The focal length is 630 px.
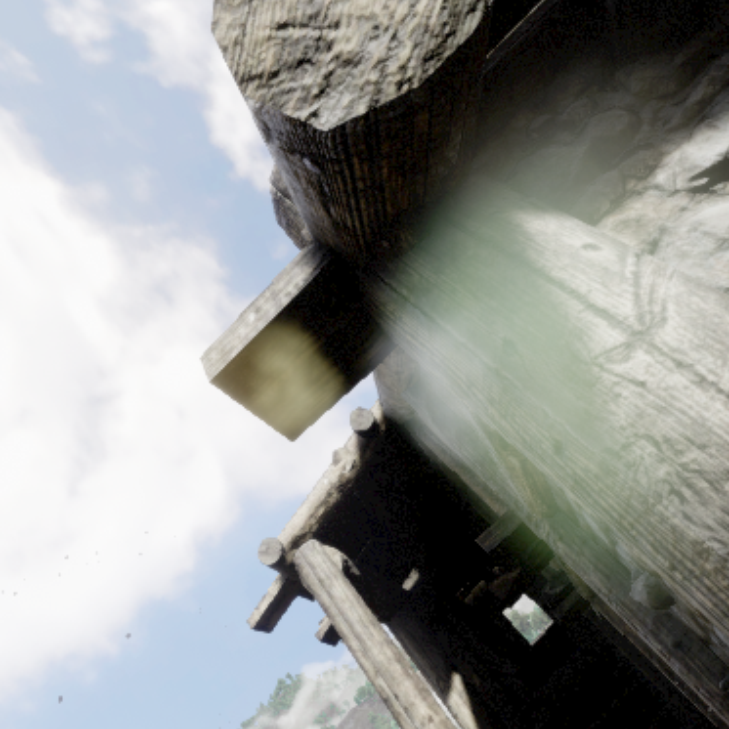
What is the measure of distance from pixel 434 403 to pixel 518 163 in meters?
2.57

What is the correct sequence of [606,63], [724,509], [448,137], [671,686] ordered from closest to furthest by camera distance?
[724,509] < [448,137] < [606,63] < [671,686]

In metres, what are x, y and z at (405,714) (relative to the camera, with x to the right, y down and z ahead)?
(0.39, 3.31, 5.81)

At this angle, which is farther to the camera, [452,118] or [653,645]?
[653,645]

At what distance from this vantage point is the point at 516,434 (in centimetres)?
149

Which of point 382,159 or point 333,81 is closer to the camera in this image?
point 333,81

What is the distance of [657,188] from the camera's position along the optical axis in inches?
64.0

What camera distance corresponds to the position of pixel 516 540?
13.6ft

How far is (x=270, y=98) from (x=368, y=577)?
729cm

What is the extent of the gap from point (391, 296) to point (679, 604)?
1918mm

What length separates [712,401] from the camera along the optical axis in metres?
1.12

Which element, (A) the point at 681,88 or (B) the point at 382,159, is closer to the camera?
(B) the point at 382,159

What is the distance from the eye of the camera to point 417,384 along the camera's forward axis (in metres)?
4.44

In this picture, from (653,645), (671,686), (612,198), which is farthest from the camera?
(671,686)

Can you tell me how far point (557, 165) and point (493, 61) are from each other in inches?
16.6

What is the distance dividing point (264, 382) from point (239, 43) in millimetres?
965

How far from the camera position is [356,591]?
739cm

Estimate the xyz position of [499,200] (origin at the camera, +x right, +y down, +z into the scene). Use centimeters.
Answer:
(36, -43, 168)

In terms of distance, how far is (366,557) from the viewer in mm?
9175

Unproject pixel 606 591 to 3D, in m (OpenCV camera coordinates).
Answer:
(1.30, 1.22, 3.33)

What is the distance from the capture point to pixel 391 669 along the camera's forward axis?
609cm

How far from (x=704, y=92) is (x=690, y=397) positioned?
1.04 meters

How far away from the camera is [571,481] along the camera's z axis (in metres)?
1.38
